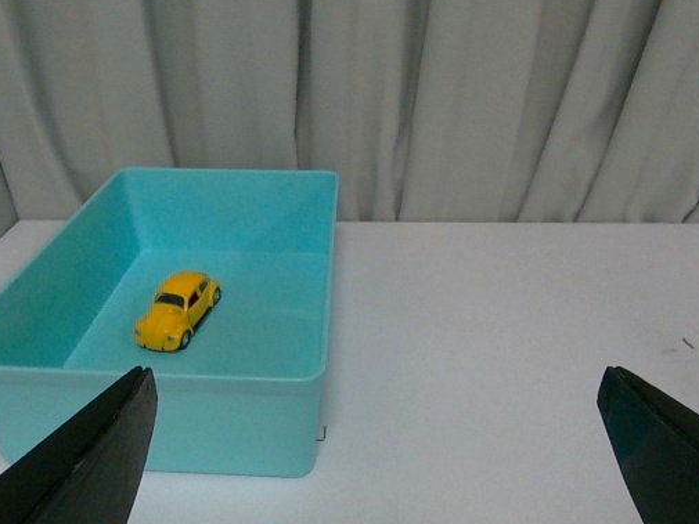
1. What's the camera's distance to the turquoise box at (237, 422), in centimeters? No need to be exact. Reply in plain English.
34 centimeters.
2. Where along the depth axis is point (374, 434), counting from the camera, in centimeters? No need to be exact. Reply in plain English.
42 centimeters from the camera.
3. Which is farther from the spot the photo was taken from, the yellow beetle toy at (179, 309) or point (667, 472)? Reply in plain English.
The yellow beetle toy at (179, 309) sits farther back.
